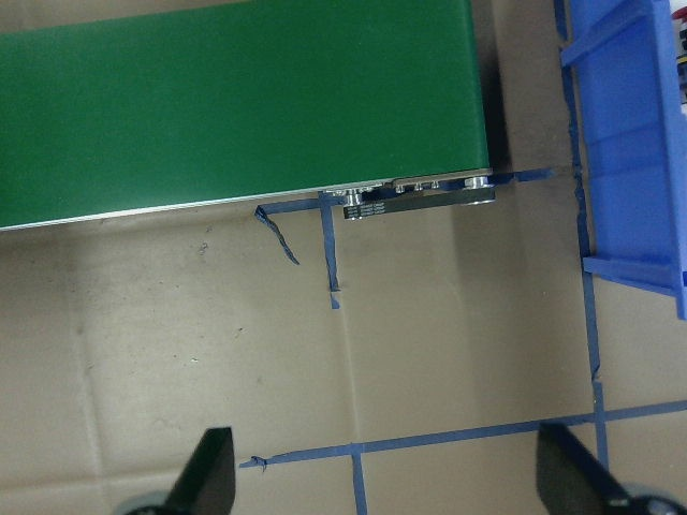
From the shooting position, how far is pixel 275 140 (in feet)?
1.290

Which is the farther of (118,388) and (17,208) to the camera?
(118,388)

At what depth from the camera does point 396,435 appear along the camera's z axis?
1.578 feet

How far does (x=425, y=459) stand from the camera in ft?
1.584

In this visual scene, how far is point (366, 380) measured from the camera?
0.477 m

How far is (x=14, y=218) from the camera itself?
394 millimetres

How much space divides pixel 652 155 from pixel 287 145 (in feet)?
0.890

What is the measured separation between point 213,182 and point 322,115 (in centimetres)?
10.2

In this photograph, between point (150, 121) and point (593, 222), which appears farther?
point (593, 222)

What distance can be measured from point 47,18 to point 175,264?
253 mm

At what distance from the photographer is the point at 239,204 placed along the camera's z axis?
0.465 metres

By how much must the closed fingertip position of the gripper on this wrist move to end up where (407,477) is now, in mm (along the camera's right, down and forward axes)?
(45, 159, 324)

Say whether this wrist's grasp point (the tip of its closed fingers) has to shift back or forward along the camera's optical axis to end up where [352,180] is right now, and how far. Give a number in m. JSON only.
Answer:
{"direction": "forward", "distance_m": 0.233}

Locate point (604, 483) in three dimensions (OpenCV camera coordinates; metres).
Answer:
(0.058, 0.052, 0.112)

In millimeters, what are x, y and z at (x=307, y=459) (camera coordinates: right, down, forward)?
(-41, 200, 481)

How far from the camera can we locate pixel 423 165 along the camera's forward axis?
1.289ft

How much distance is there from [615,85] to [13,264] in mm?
551

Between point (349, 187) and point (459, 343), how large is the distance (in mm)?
192

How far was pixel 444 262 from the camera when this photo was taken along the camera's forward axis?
18.52 inches

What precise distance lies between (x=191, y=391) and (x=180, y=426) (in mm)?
37

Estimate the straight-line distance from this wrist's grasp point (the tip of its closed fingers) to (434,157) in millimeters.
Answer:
276

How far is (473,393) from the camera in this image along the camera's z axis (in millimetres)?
479

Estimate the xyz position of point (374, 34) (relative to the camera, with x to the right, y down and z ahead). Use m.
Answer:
(0.019, -0.172, 0.389)

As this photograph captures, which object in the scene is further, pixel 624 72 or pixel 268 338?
pixel 268 338

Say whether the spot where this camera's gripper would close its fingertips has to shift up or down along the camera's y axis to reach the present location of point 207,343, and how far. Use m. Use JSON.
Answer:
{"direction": "down", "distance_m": 0.026}
